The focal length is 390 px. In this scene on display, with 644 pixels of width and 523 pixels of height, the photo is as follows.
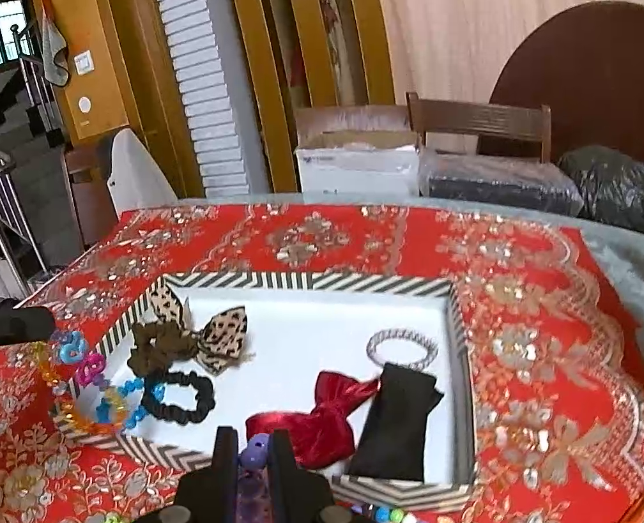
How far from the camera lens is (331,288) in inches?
16.07

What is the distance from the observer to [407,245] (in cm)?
53.5

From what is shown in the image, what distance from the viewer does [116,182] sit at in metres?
1.220

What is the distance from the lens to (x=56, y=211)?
260.0cm

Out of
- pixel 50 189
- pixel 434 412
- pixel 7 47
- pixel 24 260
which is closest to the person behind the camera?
pixel 434 412

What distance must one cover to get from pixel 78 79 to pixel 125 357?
51.49 inches

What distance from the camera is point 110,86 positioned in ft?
3.721

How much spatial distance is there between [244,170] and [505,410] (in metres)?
1.196

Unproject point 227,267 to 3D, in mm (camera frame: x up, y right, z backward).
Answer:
(-7, -129, -524)

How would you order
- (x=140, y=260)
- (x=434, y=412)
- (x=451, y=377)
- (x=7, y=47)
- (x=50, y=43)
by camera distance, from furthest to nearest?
1. (x=7, y=47)
2. (x=50, y=43)
3. (x=140, y=260)
4. (x=451, y=377)
5. (x=434, y=412)

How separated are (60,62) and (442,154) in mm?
1312

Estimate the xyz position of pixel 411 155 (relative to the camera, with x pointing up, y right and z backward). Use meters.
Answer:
(0.210, 0.179, -0.738)

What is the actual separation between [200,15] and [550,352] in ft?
4.183

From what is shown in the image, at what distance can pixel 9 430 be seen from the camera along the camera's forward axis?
27.1 centimetres

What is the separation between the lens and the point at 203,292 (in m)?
0.437

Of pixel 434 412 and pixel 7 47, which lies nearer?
pixel 434 412

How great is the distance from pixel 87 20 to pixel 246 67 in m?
0.604

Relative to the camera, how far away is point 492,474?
0.747ft

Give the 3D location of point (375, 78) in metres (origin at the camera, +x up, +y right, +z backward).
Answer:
(0.532, 0.172, -1.041)

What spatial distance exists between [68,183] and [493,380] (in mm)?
1571

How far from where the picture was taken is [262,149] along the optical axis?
1421mm

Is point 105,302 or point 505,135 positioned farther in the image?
point 505,135

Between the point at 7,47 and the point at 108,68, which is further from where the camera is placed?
the point at 7,47
